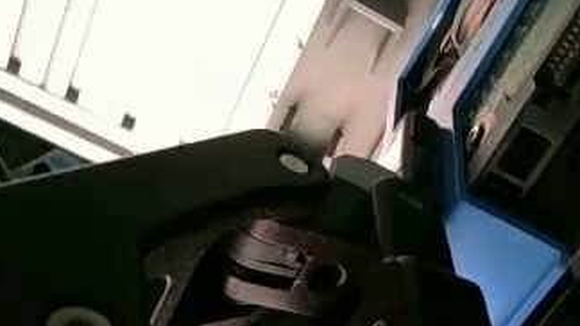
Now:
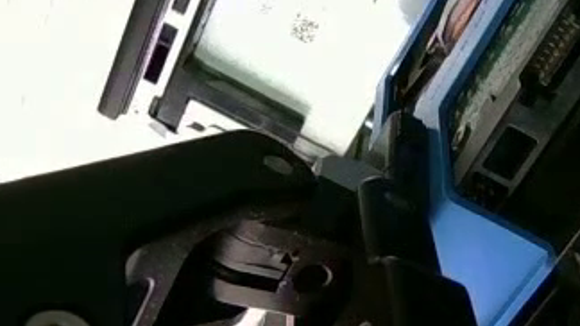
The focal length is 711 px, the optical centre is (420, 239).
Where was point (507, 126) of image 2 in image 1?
moved
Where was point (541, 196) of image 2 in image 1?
moved
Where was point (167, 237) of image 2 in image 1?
on the gripper
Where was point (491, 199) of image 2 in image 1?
moved
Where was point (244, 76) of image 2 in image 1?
out of view
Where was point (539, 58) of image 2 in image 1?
moved
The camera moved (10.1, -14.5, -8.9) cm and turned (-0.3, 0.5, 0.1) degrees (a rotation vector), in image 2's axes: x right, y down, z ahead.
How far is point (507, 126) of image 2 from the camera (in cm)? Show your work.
Match in image 1: it moved, so can't triangulate
Depth ≈ 13.4 cm
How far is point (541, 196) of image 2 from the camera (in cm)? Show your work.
Match in image 1: it moved, so can't triangulate
Depth ≈ 13.6 cm
